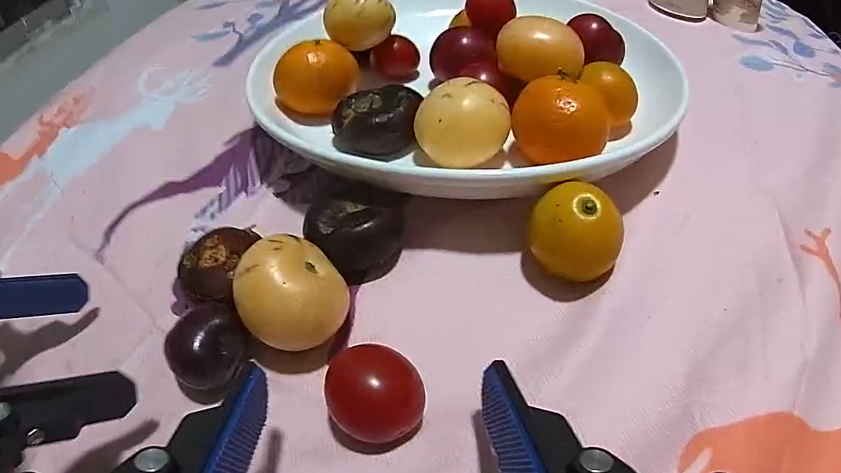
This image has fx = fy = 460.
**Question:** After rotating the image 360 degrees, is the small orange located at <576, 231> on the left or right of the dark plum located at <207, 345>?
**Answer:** Right.

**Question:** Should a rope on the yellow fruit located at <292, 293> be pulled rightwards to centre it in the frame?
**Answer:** Yes.

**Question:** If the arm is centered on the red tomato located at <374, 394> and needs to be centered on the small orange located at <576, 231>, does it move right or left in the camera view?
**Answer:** Right.

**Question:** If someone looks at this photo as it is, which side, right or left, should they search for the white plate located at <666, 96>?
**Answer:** Right.

